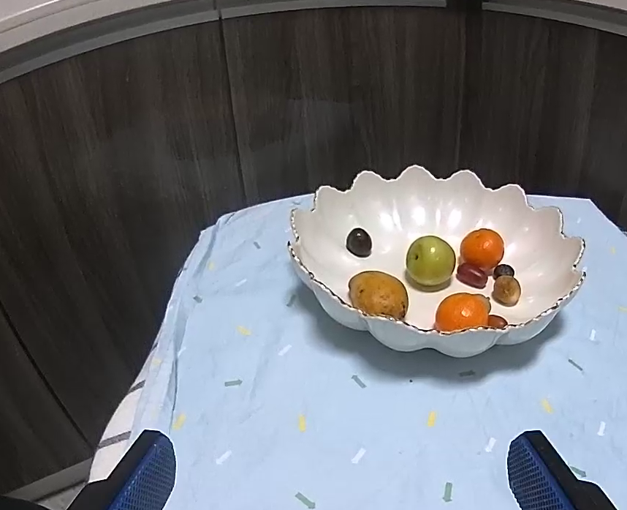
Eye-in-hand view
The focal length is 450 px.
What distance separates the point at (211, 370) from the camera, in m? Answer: Approx. 0.363 metres.
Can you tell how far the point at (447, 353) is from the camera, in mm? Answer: Approx. 322 millimetres.
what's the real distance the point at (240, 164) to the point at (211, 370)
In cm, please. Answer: Approx. 35.2 centimetres.
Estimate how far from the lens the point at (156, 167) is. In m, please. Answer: Approx. 0.568 metres.
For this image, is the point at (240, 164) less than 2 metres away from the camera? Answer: Yes.
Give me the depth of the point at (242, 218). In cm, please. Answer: Approx. 57.7 centimetres.
